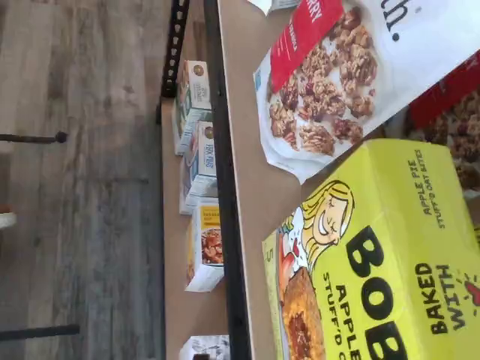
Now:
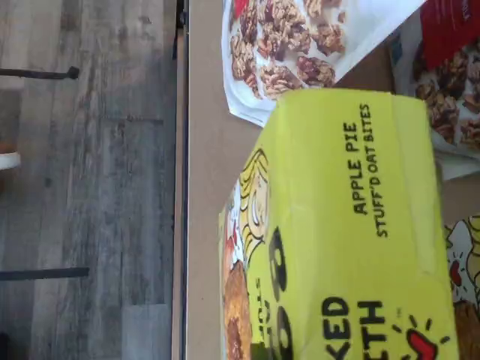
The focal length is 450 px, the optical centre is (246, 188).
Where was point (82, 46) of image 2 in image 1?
[69, 112]
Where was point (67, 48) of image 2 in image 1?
[54, 115]
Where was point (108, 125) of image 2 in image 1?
[96, 186]
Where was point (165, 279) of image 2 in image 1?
[155, 333]
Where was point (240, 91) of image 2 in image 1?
[278, 146]
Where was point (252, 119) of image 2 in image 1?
[285, 167]
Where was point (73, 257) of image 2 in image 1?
[63, 315]
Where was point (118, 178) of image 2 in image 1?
[107, 235]
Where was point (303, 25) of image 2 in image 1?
[340, 97]
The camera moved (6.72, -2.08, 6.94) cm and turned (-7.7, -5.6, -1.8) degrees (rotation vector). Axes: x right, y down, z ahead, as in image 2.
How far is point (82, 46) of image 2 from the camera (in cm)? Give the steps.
Same point in image 1: (69, 112)
Lens distortion: small
Corrected for the turn = (69, 112) rotated by (7.7, 5.6, 1.8) degrees = (117, 47)
Shift in x = 117 − 82 = 35 px
Pixels from centre = 117 − 246 = -129 px
Depth = (focal length × move right − pixels from centre × move ahead) ÷ shift = (450 × 6.72 − (-129) × 6.94) ÷ 35 = (3024 − (-895.26)) ÷ 35 = 3919.26 ÷ 35 = 112.0 cm
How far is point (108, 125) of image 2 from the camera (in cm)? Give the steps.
Same point in image 1: (96, 186)
Lens distortion: small
Corrected for the turn = (96, 186) rotated by (7.7, 5.6, 1.8) degrees = (143, 122)
Shift in x = 143 − 108 = 35 px
Pixels from centre = 143 − 246 = -103 px
Depth = (focal length × move right − pixels from centre × move ahead) ÷ shift = (450 × 6.72 − (-103) × 6.94) ÷ 35 = (3024 − (-714.82)) ÷ 35 = 3738.82 ÷ 35 = 106.8 cm
